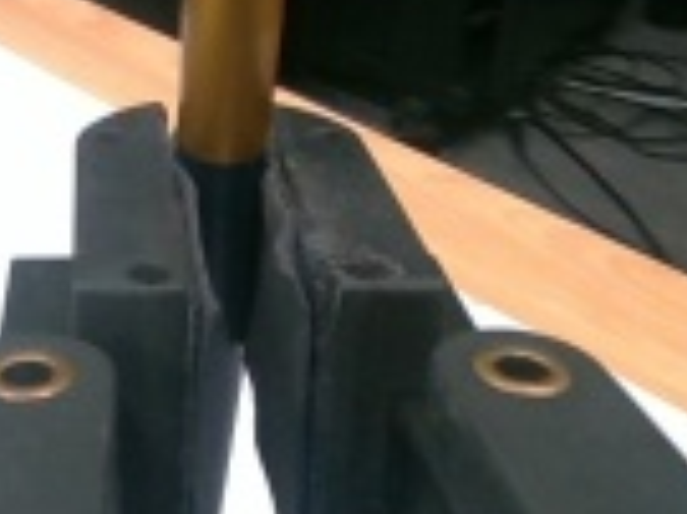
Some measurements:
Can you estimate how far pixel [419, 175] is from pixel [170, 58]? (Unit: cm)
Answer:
16.5 centimeters
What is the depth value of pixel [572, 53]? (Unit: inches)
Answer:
78.4 inches
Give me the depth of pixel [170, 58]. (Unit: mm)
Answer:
608 millimeters
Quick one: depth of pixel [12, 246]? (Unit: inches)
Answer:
17.1 inches
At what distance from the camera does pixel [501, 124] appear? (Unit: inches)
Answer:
73.1 inches
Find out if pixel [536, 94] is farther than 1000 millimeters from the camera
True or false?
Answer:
true
